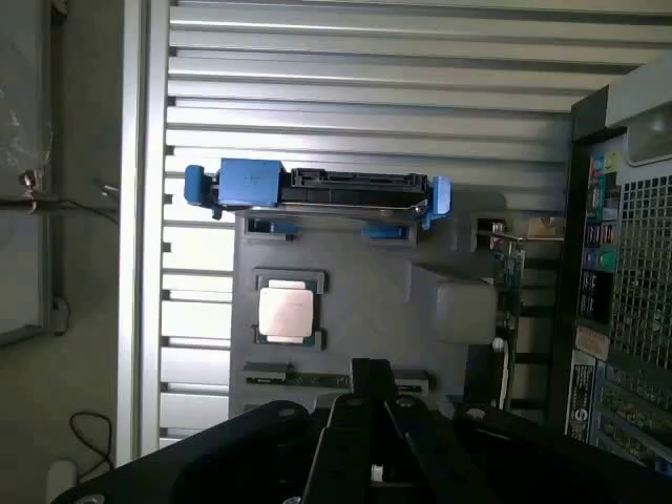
- Out of the ram at (300, 377) and the hard drive at (316, 194), which one is the farther away? Answer in a sentence.
- I think the ram.
- how far past the surface at (258, 114) is the surface at (82, 400), depth-wise
Roughly is fine. Tell me briefly.
- Around 889 mm, I think.
- Say the depth of the CPU at (285, 311). Roughly is fine. Tell me briefly.
- 322 mm, roughly.
- What's the depth of the surface at (298, 273) in this frame? Roughly is fine. Answer in a sentence.
- It's about 324 mm away.
- What's the distance from my viewpoint to the surface at (631, 78)? Roughly is fine. Answer in a sentence.
- It's roughly 251 mm from the lens.
- what is distance of the surface at (589, 155) to the camera
Roughly is fine. Tell me briefly.
- Estimated at 310 mm.
